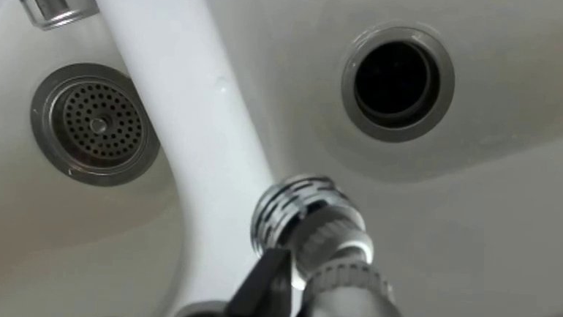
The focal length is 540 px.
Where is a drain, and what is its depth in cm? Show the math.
Position in the image: (97, 141)
Endpoints: (65, 66), (116, 185)
Size in the image = sqrt((116 - 65)^2 + (185 - 66)^2) = 129 px
Real size ≈ 11.5 cm
Distance from the camera = focal length * real size / size in the image = 540 * 11.5 / 129 = 48.1 cm
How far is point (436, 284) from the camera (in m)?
0.45
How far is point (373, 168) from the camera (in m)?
0.59
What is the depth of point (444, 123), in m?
0.57
